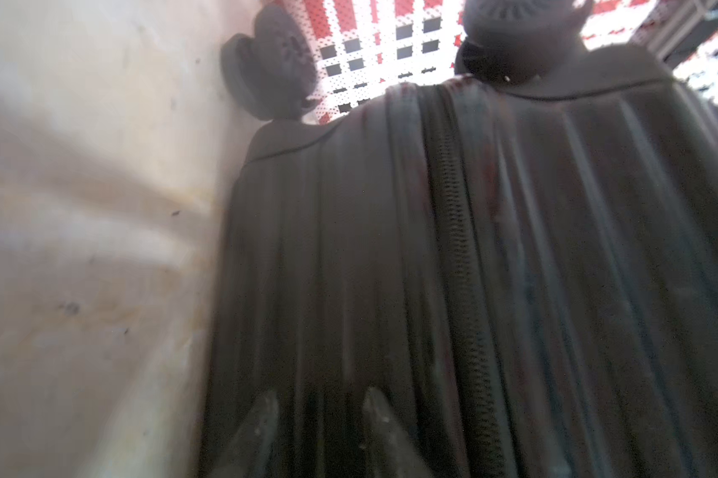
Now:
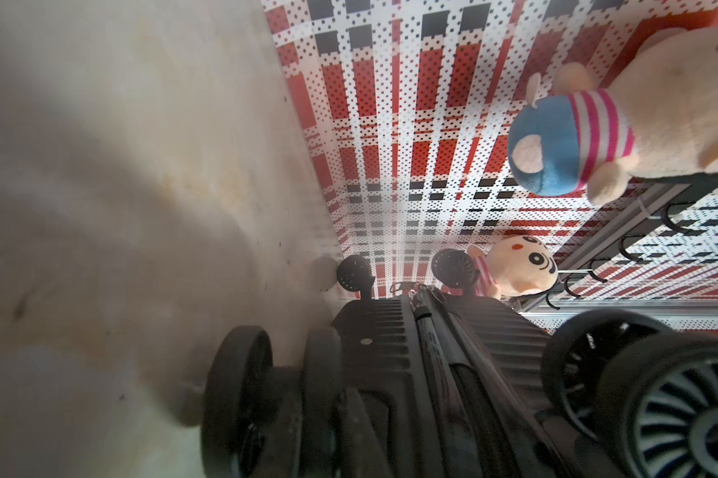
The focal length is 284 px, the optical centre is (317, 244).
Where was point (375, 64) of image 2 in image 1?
out of view
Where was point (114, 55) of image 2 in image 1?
out of view
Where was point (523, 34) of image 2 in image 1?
out of view
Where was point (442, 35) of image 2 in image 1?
out of view
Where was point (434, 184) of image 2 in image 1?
[425, 22]
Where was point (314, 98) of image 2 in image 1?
out of view
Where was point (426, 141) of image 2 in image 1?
out of view
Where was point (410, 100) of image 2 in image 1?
out of view
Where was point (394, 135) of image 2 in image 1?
out of view
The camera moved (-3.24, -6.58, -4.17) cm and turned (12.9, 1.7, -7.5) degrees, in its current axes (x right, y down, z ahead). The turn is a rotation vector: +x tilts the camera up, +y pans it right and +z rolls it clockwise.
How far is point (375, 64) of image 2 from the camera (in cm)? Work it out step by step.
Same point in image 1: out of view, so can't triangulate
Estimated depth ≈ 29.8 cm
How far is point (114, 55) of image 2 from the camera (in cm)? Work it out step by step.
Same point in image 1: out of view, so can't triangulate
Estimated depth ≈ 8.2 cm
